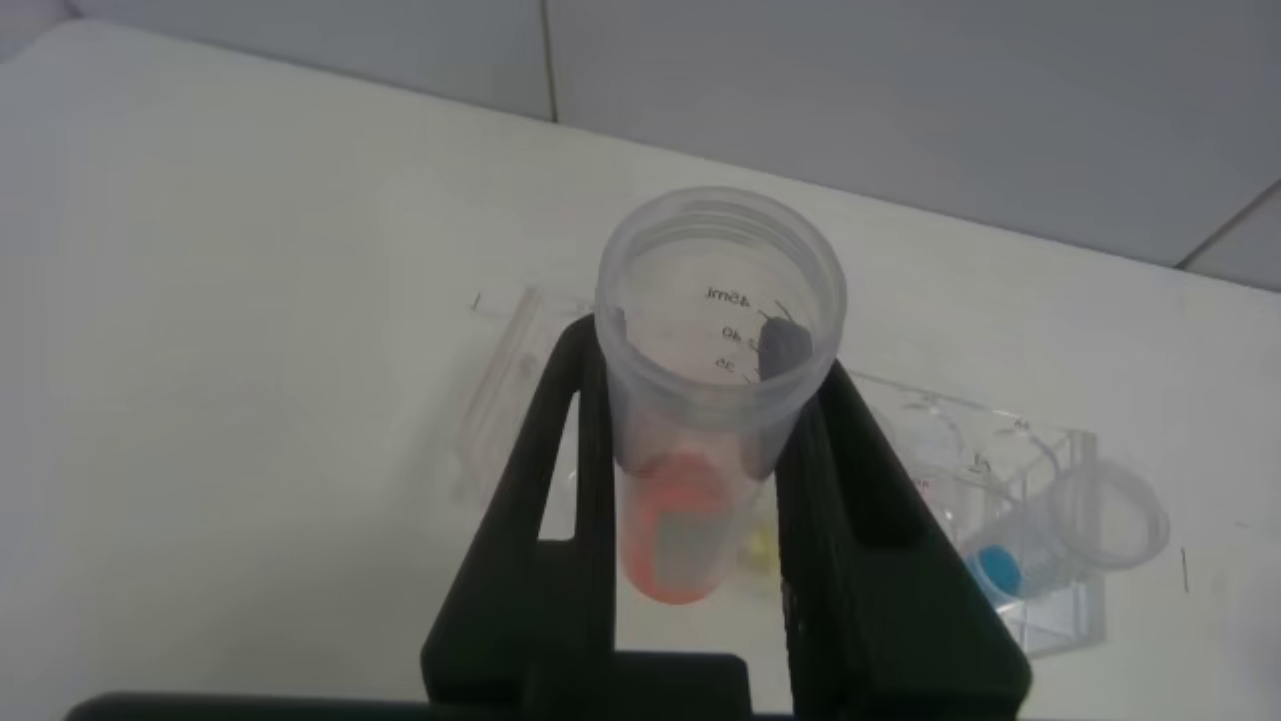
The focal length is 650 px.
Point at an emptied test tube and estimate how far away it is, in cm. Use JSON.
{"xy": [723, 281], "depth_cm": 11.7}
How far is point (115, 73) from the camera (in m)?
0.454
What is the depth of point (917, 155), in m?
0.377
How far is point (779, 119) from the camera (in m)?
0.382
